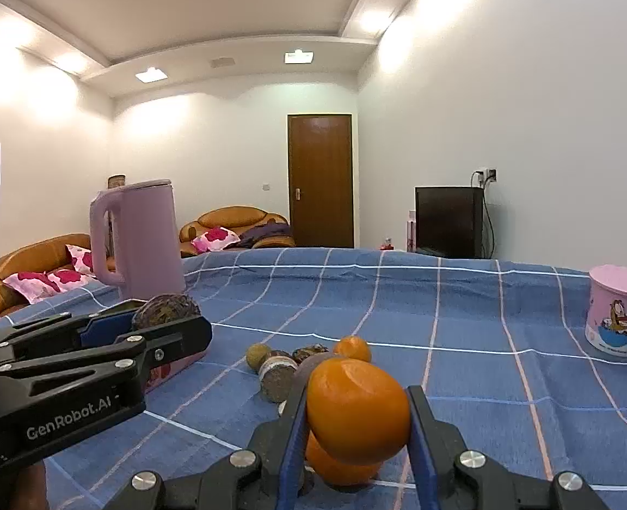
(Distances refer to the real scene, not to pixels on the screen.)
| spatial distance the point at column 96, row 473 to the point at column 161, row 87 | 518 cm |
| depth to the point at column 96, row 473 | 15 cm |
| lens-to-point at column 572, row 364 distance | 24 cm |
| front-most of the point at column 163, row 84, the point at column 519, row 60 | the point at column 519, row 60 |
